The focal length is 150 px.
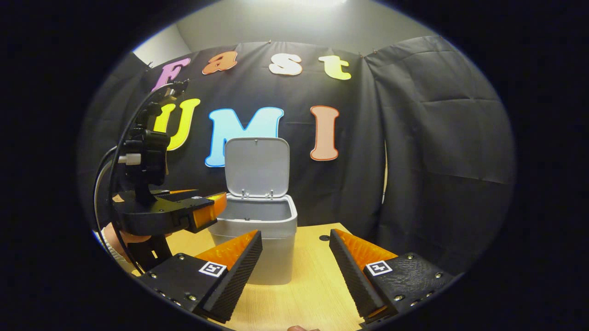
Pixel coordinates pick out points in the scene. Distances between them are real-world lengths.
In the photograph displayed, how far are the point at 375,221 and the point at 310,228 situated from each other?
0.395 meters

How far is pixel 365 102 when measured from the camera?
683 mm

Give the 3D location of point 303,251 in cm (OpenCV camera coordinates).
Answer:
(3.1, 36.4, 49.4)

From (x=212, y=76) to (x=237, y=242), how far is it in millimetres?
887

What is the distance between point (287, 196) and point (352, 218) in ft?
1.767

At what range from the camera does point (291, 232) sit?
264 millimetres

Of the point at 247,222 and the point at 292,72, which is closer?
the point at 247,222

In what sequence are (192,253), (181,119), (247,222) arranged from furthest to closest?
(181,119), (192,253), (247,222)

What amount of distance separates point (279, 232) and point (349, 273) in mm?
198

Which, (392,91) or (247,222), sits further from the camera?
(392,91)

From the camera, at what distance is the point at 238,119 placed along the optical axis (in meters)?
0.581

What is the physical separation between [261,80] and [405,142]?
80.5 cm

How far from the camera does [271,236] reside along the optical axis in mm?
251

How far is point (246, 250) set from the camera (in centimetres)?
10.0

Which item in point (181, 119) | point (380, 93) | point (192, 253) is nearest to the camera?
point (192, 253)

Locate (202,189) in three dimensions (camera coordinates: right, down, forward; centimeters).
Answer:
(-45.0, 10.6, 58.9)

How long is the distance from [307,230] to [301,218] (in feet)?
0.267

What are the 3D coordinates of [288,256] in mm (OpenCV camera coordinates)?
(-17, 219, 273)

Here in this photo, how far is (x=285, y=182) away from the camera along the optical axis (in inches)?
17.00

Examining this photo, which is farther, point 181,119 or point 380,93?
point 380,93

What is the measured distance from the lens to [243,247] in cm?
10.6

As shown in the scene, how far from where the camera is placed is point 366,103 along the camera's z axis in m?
0.682

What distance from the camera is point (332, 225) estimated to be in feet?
2.451
